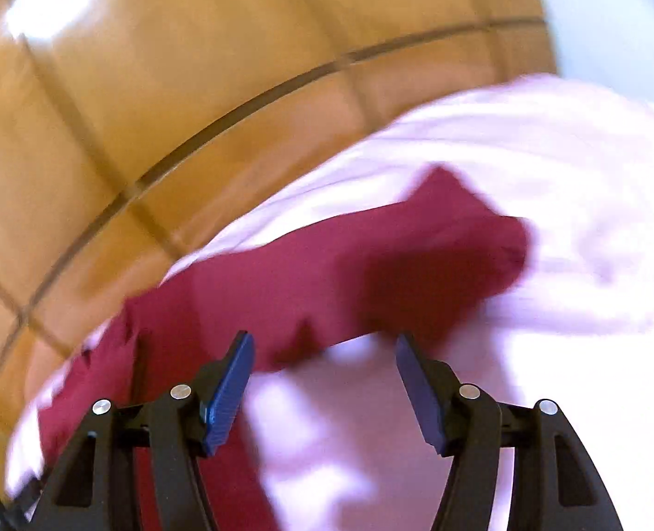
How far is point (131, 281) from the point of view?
0.417 metres

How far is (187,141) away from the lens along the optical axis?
1.133 ft

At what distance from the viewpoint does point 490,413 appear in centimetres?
6.3

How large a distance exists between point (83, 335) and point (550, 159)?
0.808 metres

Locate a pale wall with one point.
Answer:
(614, 16)

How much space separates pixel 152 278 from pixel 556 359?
1.749 feet

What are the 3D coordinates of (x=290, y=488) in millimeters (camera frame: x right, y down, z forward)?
(-20, 123, 123)

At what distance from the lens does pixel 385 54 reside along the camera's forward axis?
1.197 feet

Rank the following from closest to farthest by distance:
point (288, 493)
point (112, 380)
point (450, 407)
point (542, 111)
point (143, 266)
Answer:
point (450, 407) → point (288, 493) → point (112, 380) → point (542, 111) → point (143, 266)

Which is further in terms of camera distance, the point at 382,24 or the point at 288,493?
the point at 382,24

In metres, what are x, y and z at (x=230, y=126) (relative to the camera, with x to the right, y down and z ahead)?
(-0.136, -0.197, 0.358)

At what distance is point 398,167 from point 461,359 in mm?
245

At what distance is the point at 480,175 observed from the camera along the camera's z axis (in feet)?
0.821

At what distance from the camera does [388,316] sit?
17.1 cm

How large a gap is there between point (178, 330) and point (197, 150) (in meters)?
0.257

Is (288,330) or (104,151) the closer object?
(288,330)

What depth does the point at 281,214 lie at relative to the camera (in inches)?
12.80

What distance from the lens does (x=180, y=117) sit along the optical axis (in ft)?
1.056
